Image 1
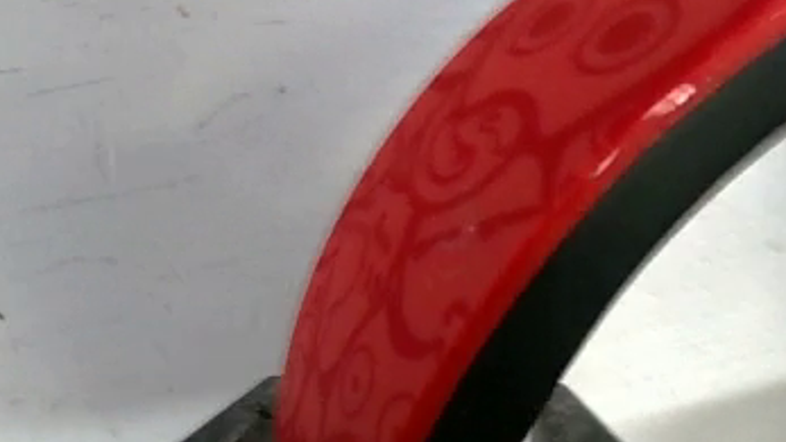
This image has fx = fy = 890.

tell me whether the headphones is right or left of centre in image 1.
Right.
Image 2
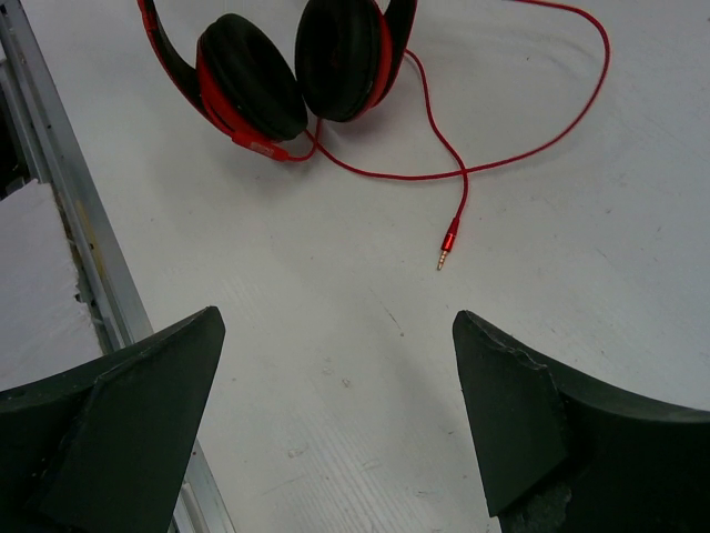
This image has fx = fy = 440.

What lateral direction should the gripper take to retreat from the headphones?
Right.
